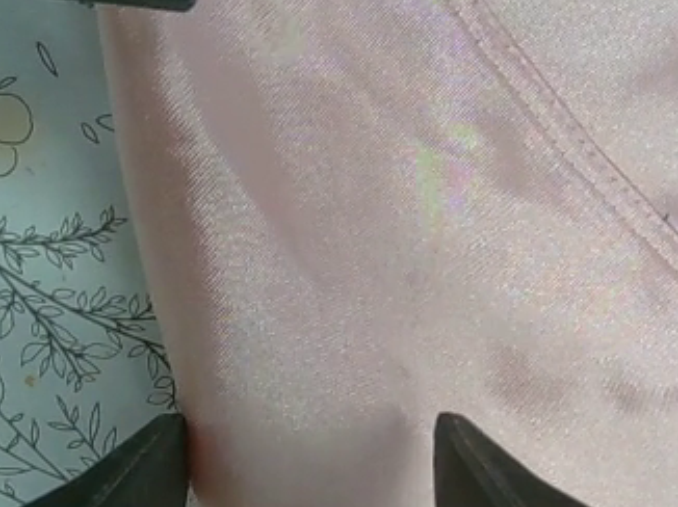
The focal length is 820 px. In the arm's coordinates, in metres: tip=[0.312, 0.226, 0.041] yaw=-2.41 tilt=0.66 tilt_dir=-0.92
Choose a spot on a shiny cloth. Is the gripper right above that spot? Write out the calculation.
Shiny cloth: at (558, 131)
Where the gripper would land: (305, 409)
Error right in the image ~ 0.052 m
Error up in the image ~ 0.054 m
Image right, in the arm's axes = (cos(yaw), sin(yaw)) = (cos(-2.41), sin(-2.41)) = (-0.744, -0.668)
Image up, in the arm's axes = (-sin(yaw), cos(yaw)) = (0.668, -0.744)
Move = error right * image right + error up * image up = 0.052 * (-0.744, -0.668) + 0.054 * (0.668, -0.744) = (-0.003, -0.075) m
Target = tip + move = (0.312, 0.226) + (-0.003, -0.075) = (0.309, 0.151) m
Length of the move = sqrt((-0.003)**2 + (-0.075)**2) = 0.075 m
Lined up (within 0.02 m)? 0.075 >= 0.02, so no
